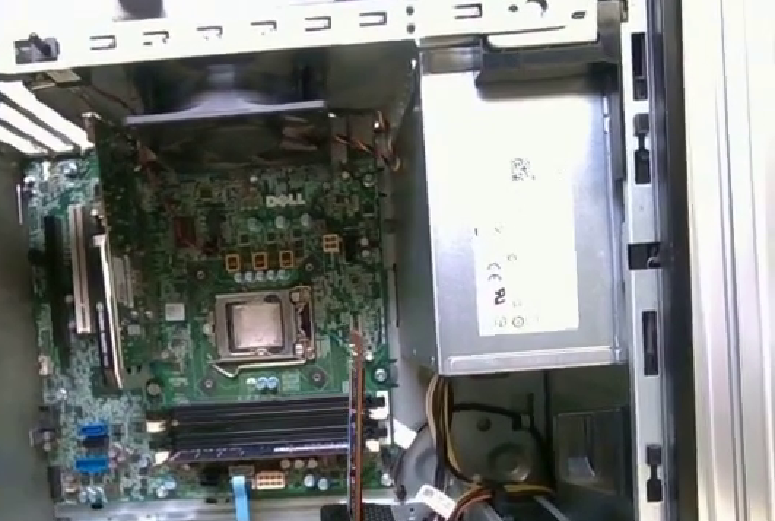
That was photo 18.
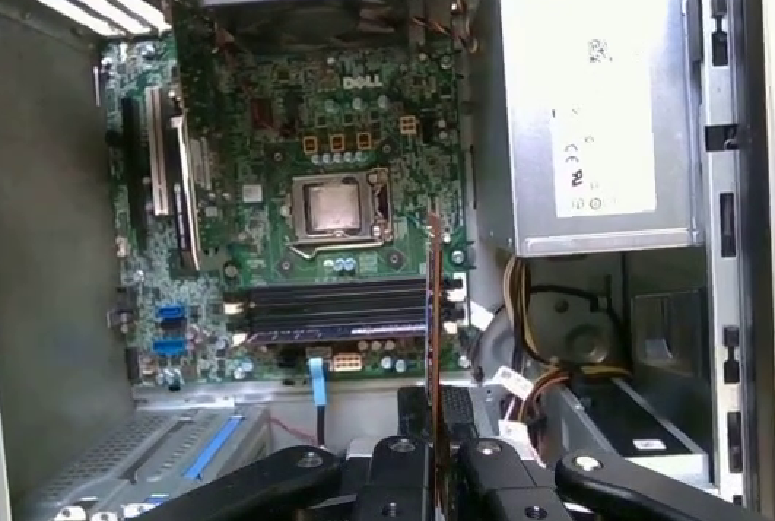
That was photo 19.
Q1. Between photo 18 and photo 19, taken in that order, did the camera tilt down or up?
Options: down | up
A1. down

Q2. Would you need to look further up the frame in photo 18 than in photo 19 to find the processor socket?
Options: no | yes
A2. no

